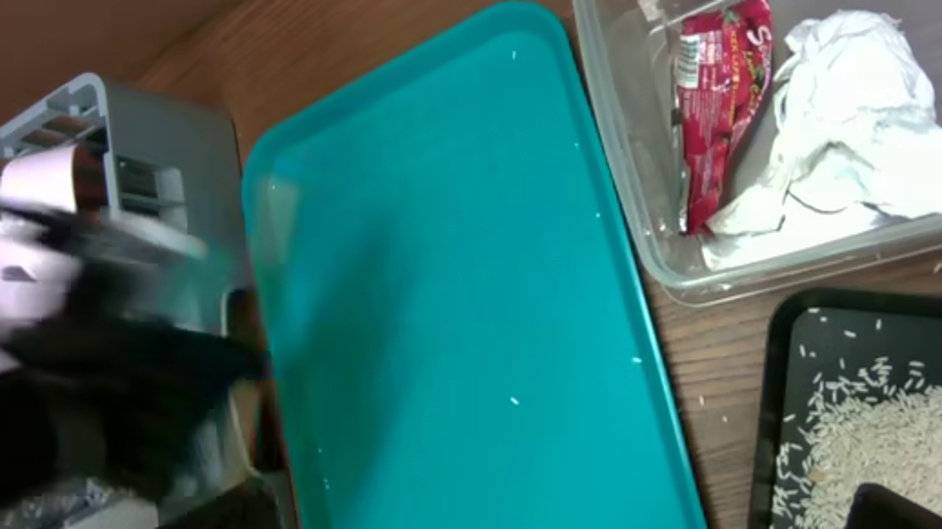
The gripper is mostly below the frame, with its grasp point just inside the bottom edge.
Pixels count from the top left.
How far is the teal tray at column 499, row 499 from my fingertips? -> 32 centimetres
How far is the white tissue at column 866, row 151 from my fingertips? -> 27 centimetres
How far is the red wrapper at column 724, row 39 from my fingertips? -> 31 centimetres
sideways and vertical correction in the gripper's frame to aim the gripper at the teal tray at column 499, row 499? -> 4 centimetres to the left, 22 centimetres down
